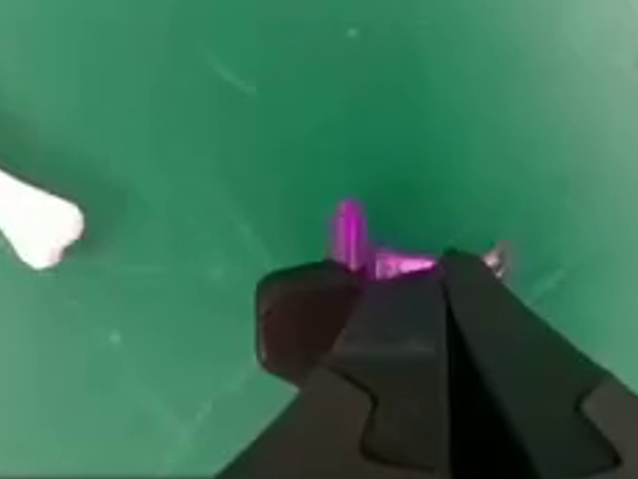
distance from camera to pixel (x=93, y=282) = 11 centimetres
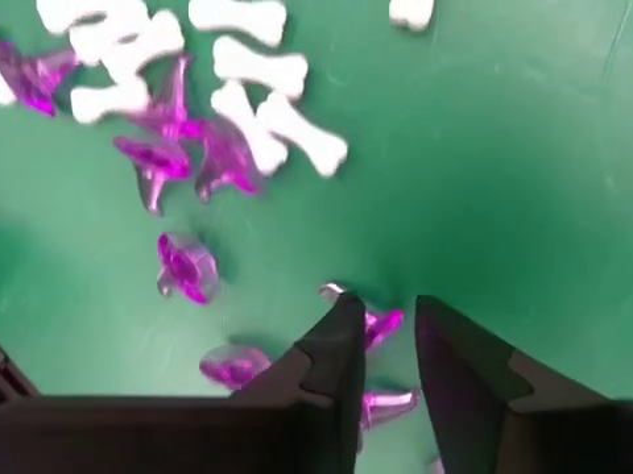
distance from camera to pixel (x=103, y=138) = 13 centimetres
